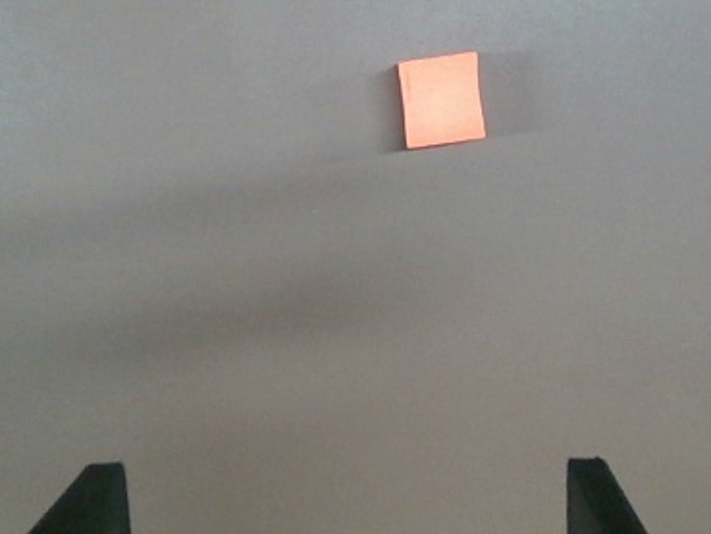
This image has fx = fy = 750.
Does the hand have to go higher or lower in its camera image to point at the orange block?
up
if the hand moves 6.8 inches straight ahead, does it still fall short of the orange block
yes
left or right of the gripper, the orange block?
right
